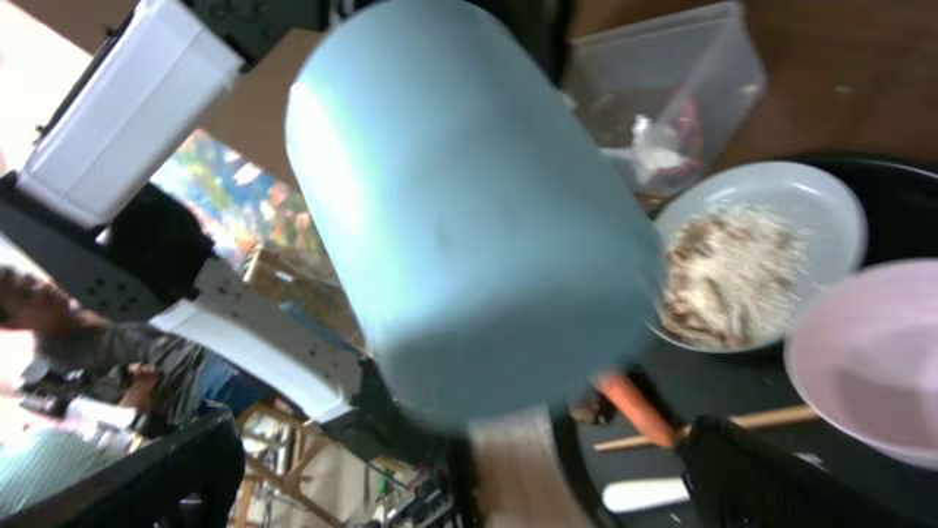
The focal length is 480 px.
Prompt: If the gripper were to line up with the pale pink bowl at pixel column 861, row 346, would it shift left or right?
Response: Right.

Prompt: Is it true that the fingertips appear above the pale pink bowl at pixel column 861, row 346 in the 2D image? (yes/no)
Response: No.

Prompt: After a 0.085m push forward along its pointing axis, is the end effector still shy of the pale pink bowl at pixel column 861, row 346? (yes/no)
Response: Yes

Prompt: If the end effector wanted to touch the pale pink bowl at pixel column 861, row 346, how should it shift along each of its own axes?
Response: Right: 0.256m / down: 0.105m / forward: 0.186m.

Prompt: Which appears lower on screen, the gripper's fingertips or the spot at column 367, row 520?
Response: The spot at column 367, row 520.

